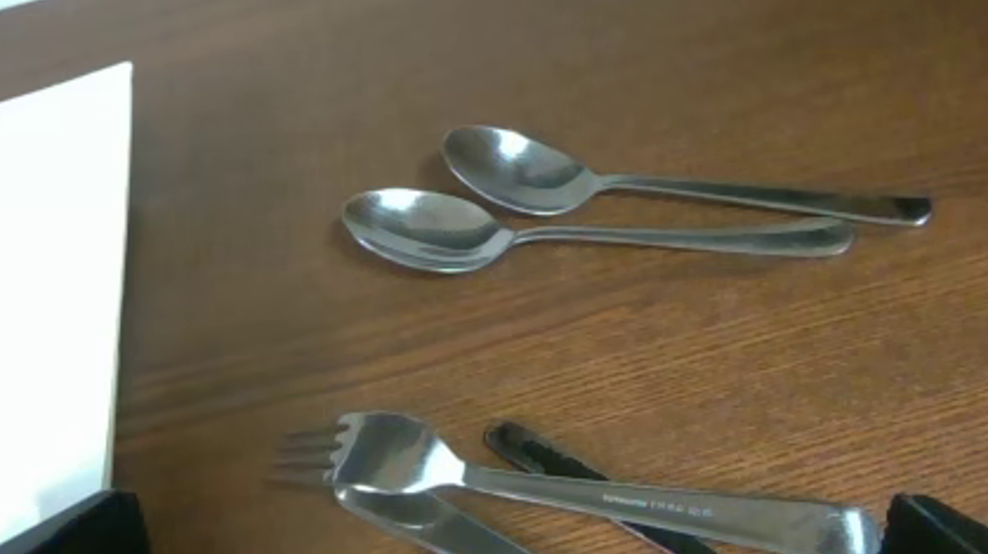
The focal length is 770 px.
> right or left: which way should the fork @ (378, 453) be moved, in this photo, to come into line with the gripper?
Right
> For moving the fork @ (378, 453) to the spoon @ (515, 170), state the direction in the image: up or down.
Up
